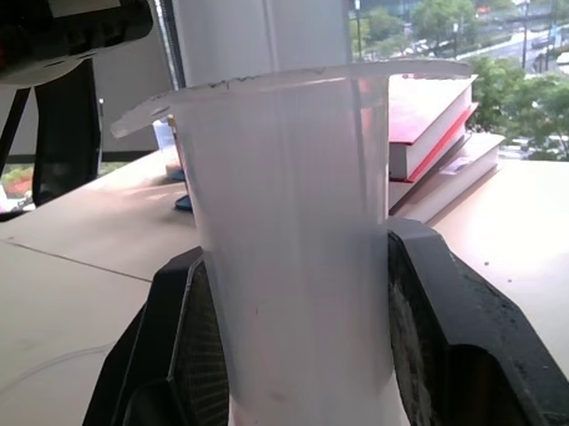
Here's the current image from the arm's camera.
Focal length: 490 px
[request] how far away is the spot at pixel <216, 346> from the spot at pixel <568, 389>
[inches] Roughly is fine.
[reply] 2 in
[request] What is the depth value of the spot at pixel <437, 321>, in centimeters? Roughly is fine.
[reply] 6 cm
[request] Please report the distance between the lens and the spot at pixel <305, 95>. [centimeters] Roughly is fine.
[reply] 7 cm
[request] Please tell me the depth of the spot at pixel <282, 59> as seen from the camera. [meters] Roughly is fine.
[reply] 0.08 m
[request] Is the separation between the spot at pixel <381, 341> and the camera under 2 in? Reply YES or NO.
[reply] NO
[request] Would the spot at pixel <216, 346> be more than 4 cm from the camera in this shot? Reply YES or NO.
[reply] YES
